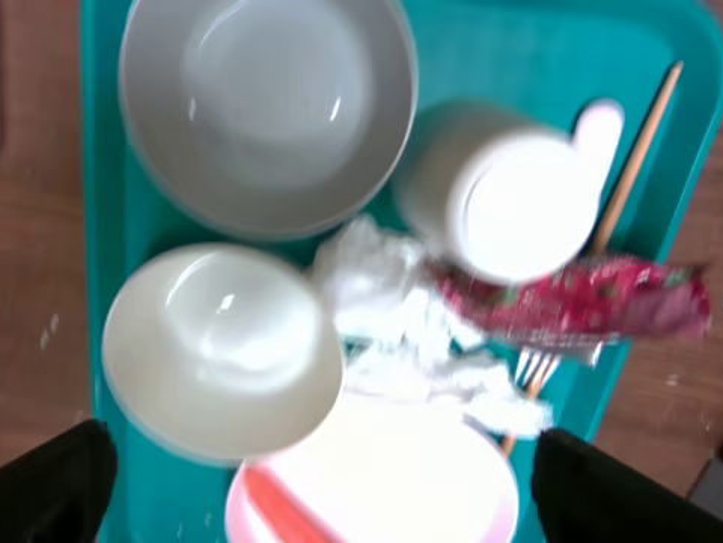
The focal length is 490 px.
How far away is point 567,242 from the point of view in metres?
0.191

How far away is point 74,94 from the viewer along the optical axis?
23.3 cm

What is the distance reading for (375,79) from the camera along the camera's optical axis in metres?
0.230

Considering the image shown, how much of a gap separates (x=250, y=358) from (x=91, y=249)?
0.345ft

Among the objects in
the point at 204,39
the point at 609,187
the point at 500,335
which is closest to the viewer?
the point at 204,39

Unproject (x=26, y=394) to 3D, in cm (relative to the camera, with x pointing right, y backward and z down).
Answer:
(-21.0, -28.9, 7.7)

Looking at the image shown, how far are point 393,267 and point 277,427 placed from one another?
0.109m

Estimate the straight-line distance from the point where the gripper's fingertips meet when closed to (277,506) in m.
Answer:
0.260

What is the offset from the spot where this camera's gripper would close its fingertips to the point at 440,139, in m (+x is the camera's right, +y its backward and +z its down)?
(0.041, -0.114, -0.089)

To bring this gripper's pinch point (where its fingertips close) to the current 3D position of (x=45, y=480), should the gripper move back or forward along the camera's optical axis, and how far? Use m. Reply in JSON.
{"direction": "back", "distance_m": 0.026}

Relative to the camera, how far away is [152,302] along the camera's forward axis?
25.4cm

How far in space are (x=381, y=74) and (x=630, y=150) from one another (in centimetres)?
13.5

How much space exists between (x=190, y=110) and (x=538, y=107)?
0.171 metres

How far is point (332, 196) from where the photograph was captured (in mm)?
239

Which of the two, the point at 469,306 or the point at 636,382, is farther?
the point at 636,382

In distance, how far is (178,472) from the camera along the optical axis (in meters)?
0.314

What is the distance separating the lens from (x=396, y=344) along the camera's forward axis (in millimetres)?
270

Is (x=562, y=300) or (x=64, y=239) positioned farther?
(x=64, y=239)

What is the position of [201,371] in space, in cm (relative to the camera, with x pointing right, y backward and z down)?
(-9.3, -27.8, 5.8)

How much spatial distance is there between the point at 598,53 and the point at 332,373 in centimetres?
20.3

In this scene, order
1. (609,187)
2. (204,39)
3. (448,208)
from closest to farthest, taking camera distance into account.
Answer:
(448,208)
(204,39)
(609,187)

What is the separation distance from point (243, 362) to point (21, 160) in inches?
6.32

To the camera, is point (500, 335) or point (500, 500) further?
point (500, 500)

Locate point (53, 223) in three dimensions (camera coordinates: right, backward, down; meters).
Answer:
(-0.168, -0.254, -0.026)

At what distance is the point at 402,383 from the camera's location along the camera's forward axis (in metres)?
0.272

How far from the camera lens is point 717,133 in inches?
10.46

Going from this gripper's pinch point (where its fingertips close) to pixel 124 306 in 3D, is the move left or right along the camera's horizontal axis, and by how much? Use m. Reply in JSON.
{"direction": "left", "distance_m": 0.105}
